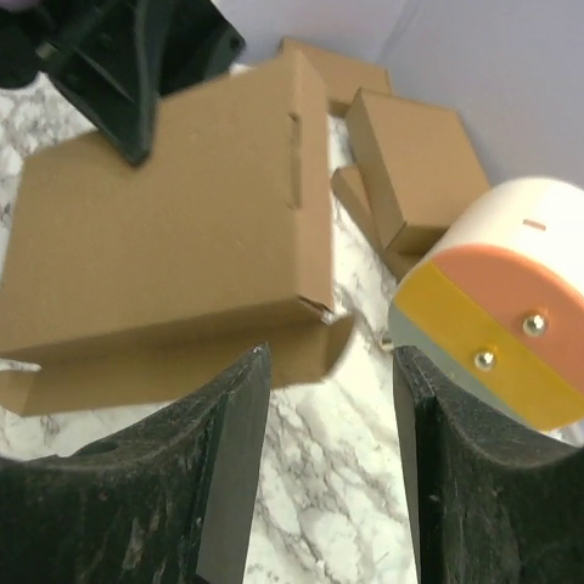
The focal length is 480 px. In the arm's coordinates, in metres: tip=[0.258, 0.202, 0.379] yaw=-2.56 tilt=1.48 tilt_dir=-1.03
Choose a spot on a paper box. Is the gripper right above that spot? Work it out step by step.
Paper box: at (198, 246)
Going straight down, the gripper lands at: (184, 524)
Offset right in the picture ≈ -0.044 m (measured in the arm's xy plane; from this camera angle, the point appears right of the landing spot)
Offset up in the picture ≈ 0.075 m
Picture right, in the arm's axes = (cos(yaw), sin(yaw)) = (cos(-2.56), sin(-2.56)) = (-0.836, -0.549)
Picture up, in the arm's axes = (-sin(yaw), cos(yaw)) = (0.549, -0.836)
Move = offset right × picture right + offset up × picture up = -0.044 × (-0.836, -0.549) + 0.075 × (0.549, -0.836) = (0.078, -0.039) m
Target = tip + move = (0.258, 0.202) + (0.078, -0.039) = (0.336, 0.163) m
Length of the move = √(0.078² + (-0.039)²) = 0.087 m
Lined up (within 0.02 m)? 0.087 ≥ 0.02, so no
